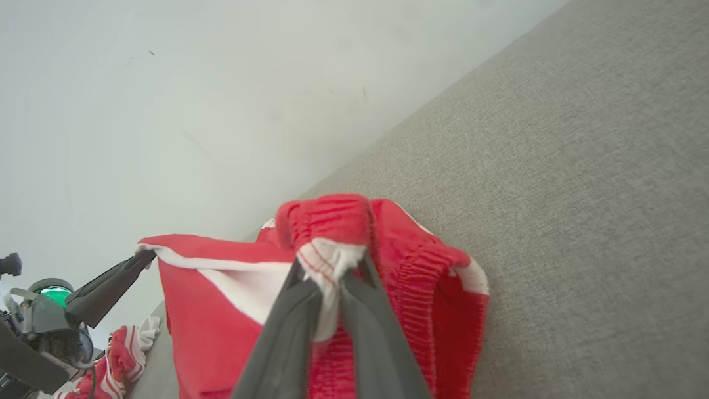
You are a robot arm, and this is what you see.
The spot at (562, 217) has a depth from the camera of 6 in.
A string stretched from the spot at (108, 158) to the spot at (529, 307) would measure 26 in.
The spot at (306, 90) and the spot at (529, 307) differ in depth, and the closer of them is the spot at (529, 307).
